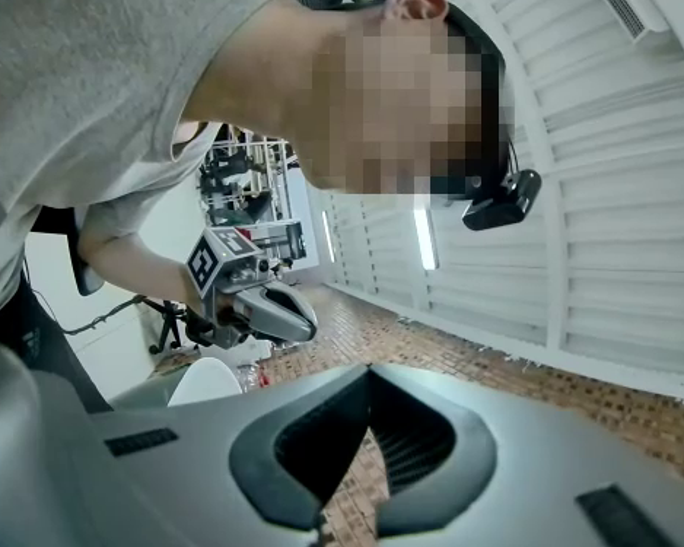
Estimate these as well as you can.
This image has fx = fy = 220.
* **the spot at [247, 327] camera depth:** 0.27m
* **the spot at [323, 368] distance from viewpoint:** 1.91m
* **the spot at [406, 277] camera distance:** 3.24m
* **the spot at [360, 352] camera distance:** 2.08m
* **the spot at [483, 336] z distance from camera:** 1.74m
